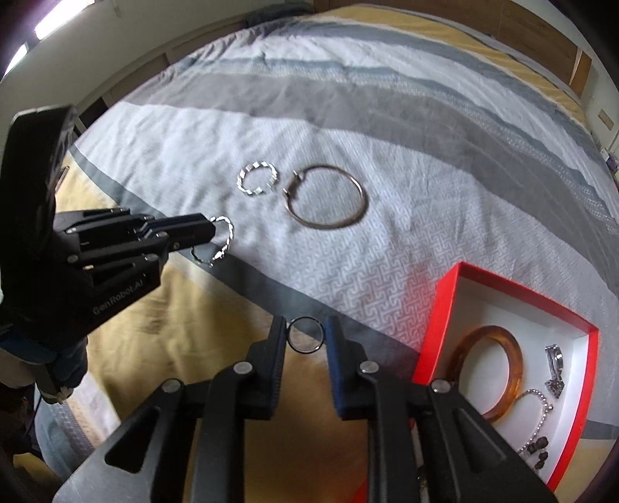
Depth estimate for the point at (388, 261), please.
6.4 inches
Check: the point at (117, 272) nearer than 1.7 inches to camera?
No
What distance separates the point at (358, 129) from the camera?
9.2 inches
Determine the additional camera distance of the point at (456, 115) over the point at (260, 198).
1.6 inches
